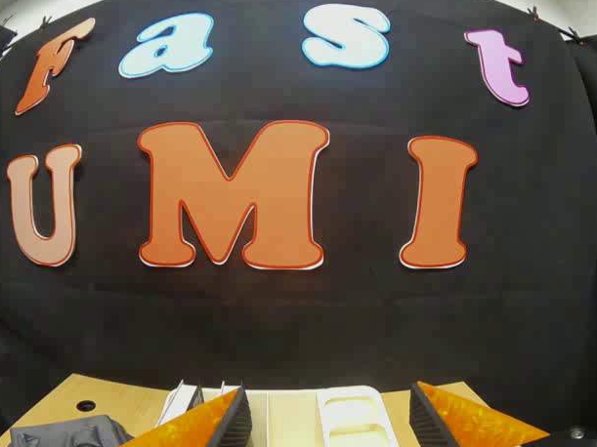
How far is the spot at [116, 219] from where the picture was taken?
Answer: roughly 55.0cm
Please report the distance between the lens and the spot at [385, 243].
Answer: roughly 59.1cm
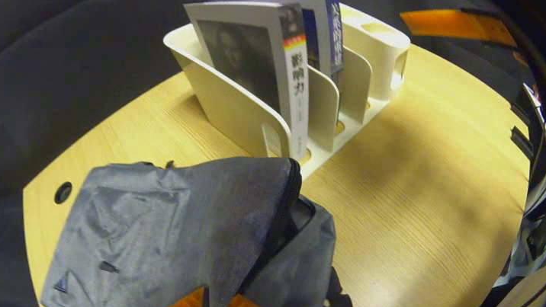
How far is the spot at [123, 76] from where the picture was taken?
Answer: roughly 46.2cm
Please report the distance between the lens and the blue book at [325, 20].
Answer: roughly 23.9cm
